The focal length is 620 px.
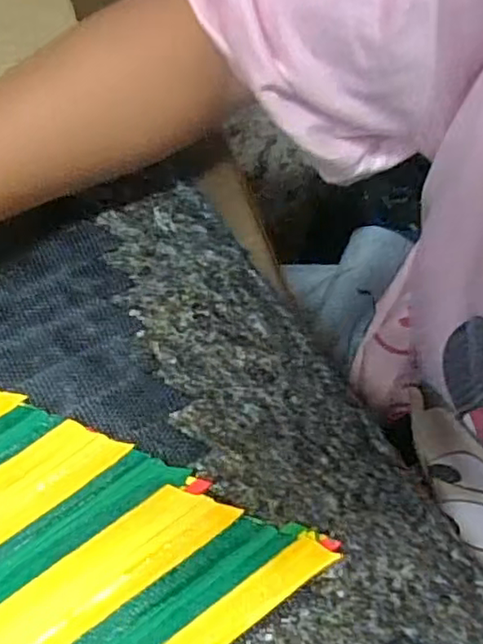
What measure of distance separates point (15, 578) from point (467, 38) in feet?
0.922

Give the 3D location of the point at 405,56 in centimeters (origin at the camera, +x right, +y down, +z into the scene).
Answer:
(6.2, -10.4, 25.7)

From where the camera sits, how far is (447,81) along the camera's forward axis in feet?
0.873

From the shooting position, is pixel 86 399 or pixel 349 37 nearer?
pixel 349 37

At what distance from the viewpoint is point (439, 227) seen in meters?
0.309

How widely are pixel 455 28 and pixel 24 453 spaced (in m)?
0.250

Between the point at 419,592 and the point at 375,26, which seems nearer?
the point at 375,26

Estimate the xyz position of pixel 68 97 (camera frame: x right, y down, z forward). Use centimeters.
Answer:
(-7.7, -9.8, 26.4)

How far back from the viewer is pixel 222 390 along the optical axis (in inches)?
12.08

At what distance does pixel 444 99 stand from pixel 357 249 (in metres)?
0.205

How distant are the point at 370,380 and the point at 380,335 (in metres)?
0.034

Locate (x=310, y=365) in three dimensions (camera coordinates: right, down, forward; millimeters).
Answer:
(31, 22, 318)

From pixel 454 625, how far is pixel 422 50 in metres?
0.234

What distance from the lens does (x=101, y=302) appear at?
0.319m

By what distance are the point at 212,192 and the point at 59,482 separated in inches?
7.20

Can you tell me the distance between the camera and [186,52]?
0.276 meters

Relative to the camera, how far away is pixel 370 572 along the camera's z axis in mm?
278

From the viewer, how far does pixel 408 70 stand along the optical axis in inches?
10.37

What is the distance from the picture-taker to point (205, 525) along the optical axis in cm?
27.3

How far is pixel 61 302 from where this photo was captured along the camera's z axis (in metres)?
0.316
